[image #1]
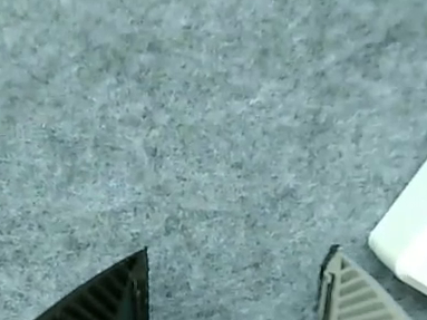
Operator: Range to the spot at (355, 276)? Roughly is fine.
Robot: 117 millimetres.
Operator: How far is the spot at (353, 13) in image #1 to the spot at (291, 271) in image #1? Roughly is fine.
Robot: 67 millimetres.
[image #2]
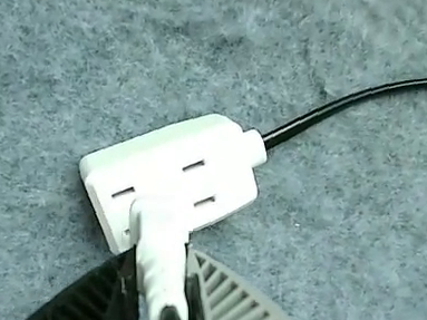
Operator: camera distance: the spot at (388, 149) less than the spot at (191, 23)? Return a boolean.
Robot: False
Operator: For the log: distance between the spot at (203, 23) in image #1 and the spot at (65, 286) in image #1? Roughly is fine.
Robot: 79 millimetres.
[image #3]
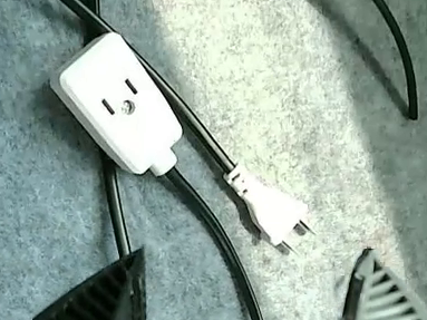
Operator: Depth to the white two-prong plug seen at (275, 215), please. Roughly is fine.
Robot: 227 millimetres.
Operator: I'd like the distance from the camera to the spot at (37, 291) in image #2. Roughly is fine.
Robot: 162 millimetres.
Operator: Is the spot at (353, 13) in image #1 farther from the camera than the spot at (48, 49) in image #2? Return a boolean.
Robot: False
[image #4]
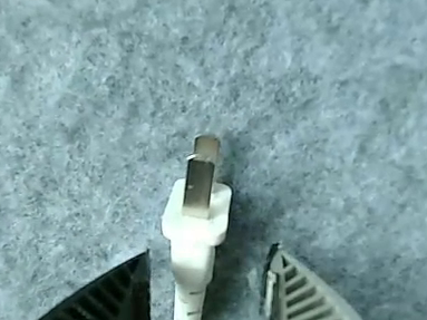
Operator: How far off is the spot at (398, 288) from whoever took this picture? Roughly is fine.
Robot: 134 millimetres.
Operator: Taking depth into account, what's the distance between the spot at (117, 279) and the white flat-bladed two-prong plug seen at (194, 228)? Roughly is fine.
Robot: 22 millimetres.
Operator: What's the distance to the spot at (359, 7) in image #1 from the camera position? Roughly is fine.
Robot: 122 millimetres.
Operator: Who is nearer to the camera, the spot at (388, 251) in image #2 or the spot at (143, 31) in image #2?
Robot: The spot at (143, 31) in image #2.
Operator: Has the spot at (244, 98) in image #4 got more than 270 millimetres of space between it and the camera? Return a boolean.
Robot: False
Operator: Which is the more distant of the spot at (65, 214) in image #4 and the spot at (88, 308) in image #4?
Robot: The spot at (65, 214) in image #4.
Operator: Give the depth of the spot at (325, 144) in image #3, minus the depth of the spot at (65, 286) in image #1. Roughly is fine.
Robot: 105 millimetres.
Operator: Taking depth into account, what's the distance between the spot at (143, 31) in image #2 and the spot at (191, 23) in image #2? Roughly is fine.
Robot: 15 millimetres.
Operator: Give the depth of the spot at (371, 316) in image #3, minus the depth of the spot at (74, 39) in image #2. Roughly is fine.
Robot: -45 millimetres.
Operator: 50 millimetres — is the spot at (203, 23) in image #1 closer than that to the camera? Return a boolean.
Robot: False
